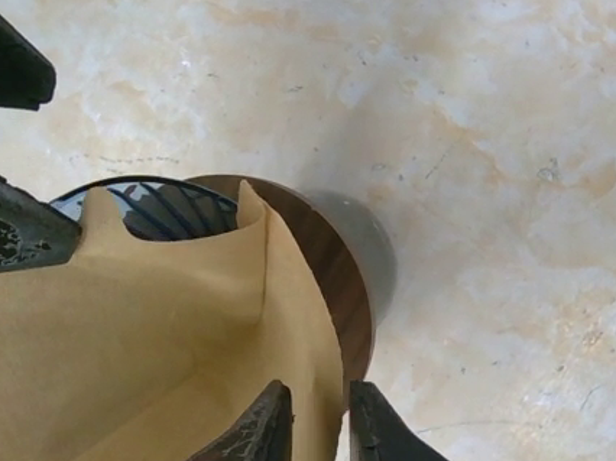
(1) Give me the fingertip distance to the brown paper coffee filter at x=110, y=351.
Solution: It measures 64 mm.
